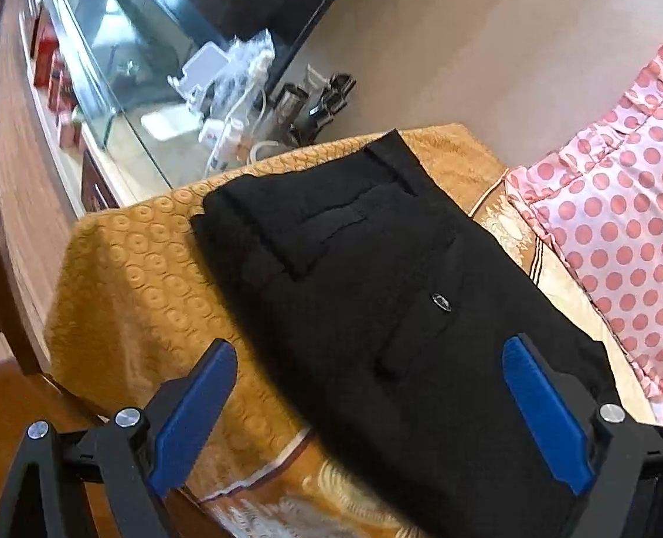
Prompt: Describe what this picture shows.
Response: An open gripper with blue pads is over a folded black garment lying on a golden-orange patterned cloth, with a pink polka-dot fabric to the right and a glass-topped cabinet holding assorted items behind.

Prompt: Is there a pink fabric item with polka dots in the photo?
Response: Yes, there is a pink polka-dot fabric item on the right side.

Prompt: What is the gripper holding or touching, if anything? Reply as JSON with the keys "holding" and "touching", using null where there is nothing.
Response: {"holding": null, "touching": null}

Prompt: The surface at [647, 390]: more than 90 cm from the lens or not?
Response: no

